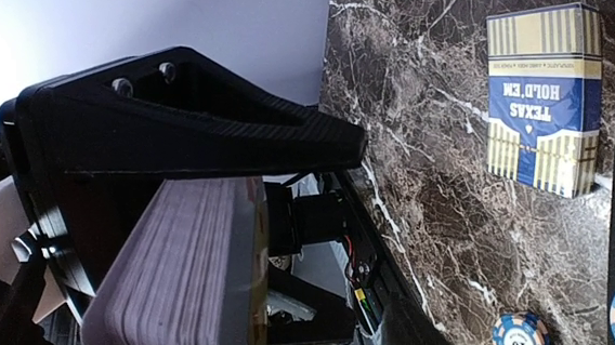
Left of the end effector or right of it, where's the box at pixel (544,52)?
right
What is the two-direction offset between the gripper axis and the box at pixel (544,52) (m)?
right: 0.121 m, up: 0.057 m
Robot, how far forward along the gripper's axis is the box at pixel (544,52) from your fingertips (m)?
0.088 m
